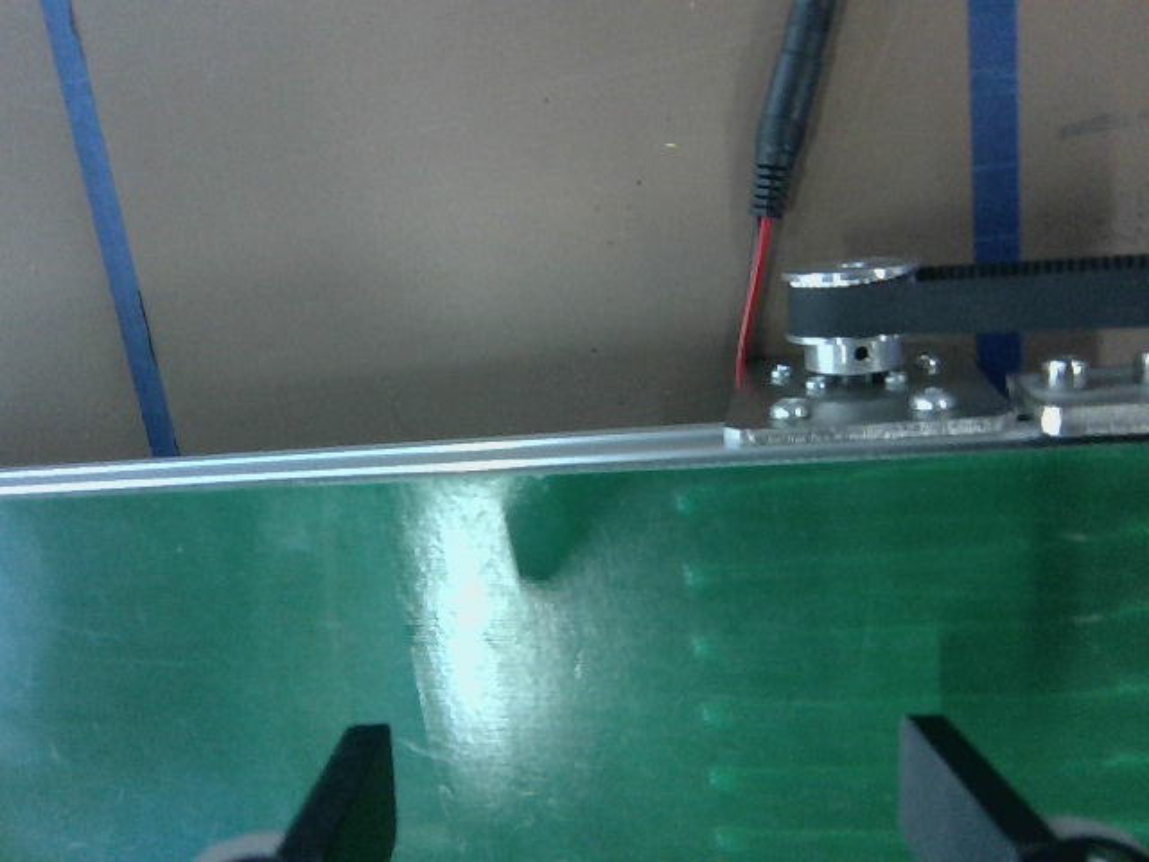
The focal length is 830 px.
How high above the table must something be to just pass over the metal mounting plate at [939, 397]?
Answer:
Approx. 6.9 centimetres.
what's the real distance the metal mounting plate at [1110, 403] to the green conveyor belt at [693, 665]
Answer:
Approx. 8.5 centimetres.
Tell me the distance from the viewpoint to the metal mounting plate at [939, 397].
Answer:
Approx. 14.5 centimetres.
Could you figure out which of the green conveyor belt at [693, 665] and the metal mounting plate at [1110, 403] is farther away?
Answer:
The green conveyor belt.
